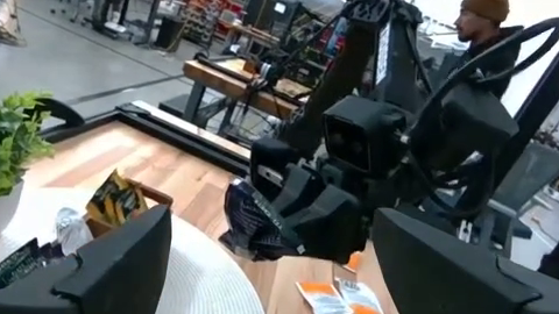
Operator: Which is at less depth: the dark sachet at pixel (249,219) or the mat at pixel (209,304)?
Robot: The nearer one is the dark sachet.
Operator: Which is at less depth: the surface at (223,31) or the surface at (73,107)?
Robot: The nearer one is the surface at (73,107).
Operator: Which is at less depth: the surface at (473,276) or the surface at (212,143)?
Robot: The nearer one is the surface at (473,276).
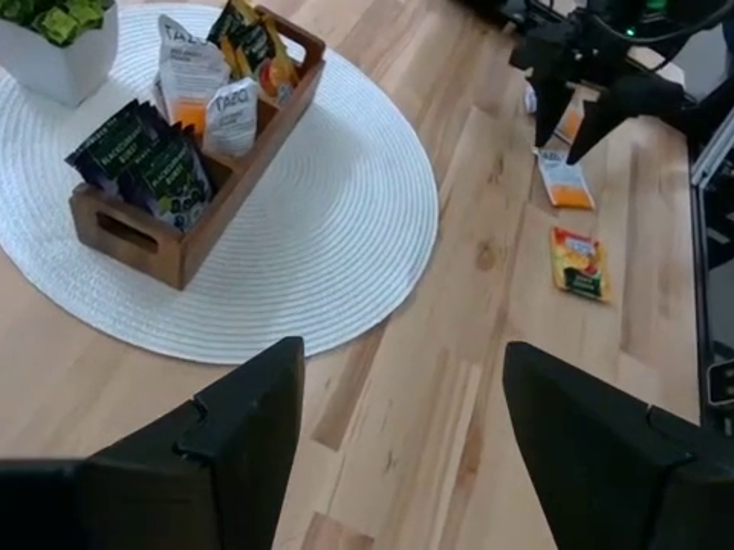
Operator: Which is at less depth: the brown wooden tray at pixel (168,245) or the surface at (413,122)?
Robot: The nearer one is the brown wooden tray at pixel (168,245).
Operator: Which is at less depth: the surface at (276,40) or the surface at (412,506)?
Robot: The nearer one is the surface at (412,506).
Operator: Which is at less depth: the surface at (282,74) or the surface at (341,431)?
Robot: The nearer one is the surface at (341,431).
